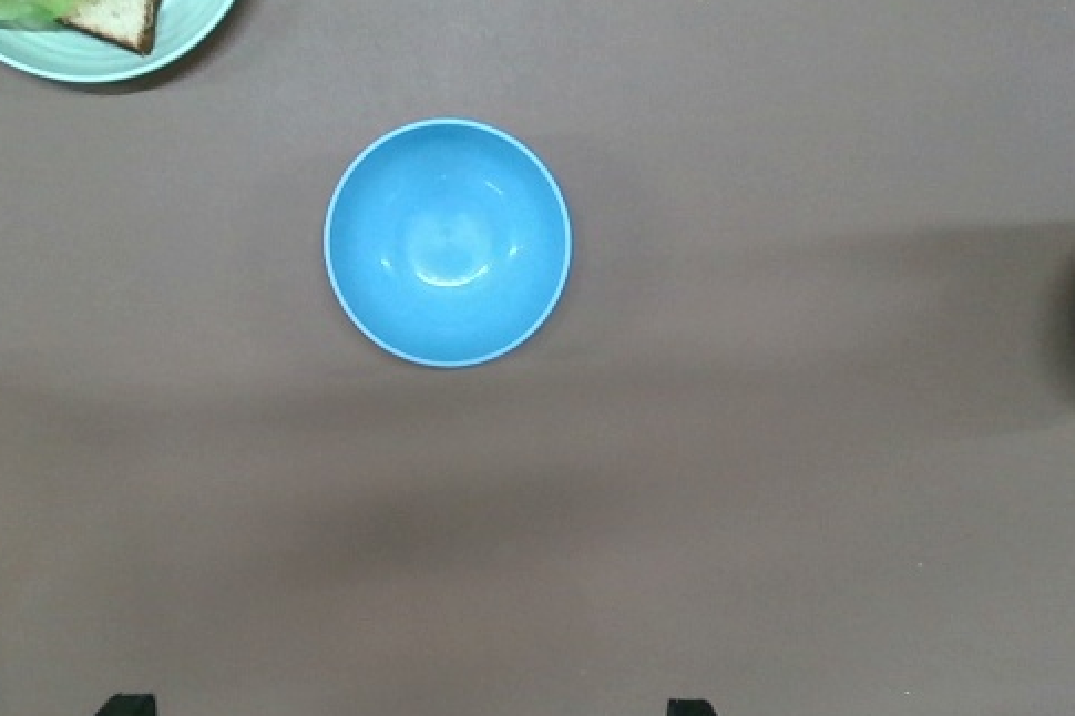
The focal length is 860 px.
Do you know how wide the blue bowl is?
1) 8.1 inches
2) 5.3 inches
2
